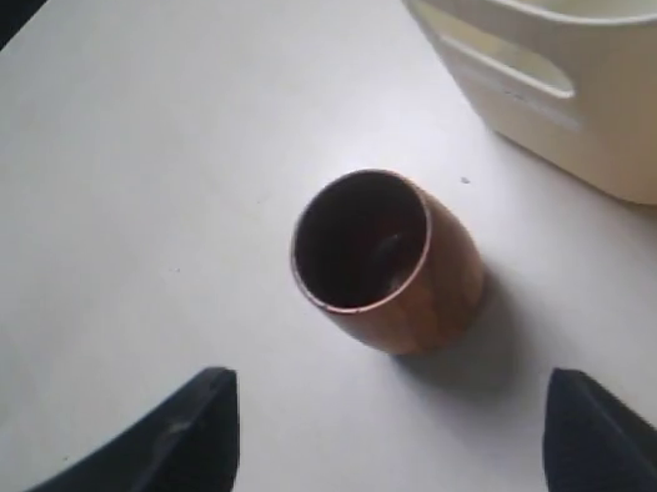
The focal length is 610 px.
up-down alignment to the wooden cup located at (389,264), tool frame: Down by 2 inches.
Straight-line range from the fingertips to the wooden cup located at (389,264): 8 inches.
